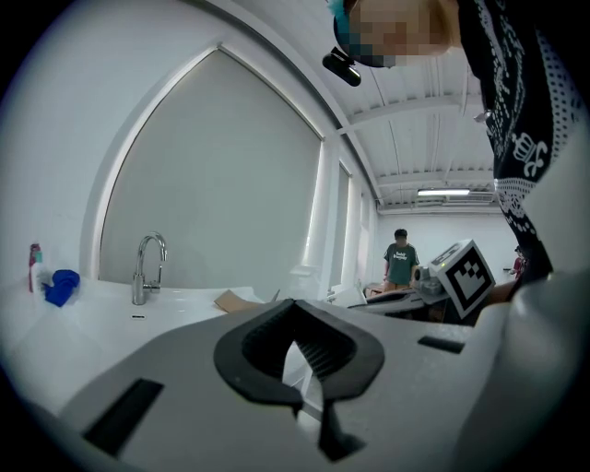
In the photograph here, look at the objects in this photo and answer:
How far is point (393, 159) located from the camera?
2.114 m

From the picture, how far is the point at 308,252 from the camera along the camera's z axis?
1476 millimetres

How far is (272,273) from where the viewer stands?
111.2 centimetres

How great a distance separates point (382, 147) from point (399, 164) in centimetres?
64.2

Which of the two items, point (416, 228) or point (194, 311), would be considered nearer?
point (194, 311)

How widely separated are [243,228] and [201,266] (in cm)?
36.2

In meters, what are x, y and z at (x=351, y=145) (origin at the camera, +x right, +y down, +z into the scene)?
(0.950, -1.478, 1.961)

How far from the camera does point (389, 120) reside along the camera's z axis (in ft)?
4.074

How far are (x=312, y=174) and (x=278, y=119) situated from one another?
699 mm

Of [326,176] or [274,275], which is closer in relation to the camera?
[274,275]

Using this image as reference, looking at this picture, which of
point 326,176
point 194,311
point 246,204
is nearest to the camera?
point 194,311

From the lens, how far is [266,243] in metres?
1.060

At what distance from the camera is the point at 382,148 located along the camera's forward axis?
1953mm

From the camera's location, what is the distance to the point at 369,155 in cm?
219.3

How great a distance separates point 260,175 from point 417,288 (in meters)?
1.071

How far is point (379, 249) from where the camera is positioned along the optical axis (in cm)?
342.1

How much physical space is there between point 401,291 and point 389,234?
3978mm

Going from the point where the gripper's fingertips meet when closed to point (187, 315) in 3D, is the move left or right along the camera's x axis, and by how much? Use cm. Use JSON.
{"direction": "left", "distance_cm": 38.2}

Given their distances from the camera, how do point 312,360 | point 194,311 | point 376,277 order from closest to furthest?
point 312,360 → point 194,311 → point 376,277

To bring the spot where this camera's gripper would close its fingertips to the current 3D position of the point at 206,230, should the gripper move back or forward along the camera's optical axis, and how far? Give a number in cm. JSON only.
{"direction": "forward", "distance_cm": 59.5}

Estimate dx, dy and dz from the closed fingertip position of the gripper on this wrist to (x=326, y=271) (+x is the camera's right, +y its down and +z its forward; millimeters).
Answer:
(337, 348, 1312)

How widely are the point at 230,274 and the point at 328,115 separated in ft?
7.047

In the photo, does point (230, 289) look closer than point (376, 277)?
Yes

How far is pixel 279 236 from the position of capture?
3.818ft

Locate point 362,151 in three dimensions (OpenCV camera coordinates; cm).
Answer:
(111.6, -135.0, 192.3)

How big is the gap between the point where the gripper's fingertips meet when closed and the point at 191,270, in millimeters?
785

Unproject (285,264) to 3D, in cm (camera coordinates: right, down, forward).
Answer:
(-8.3, 27.4, 123.2)
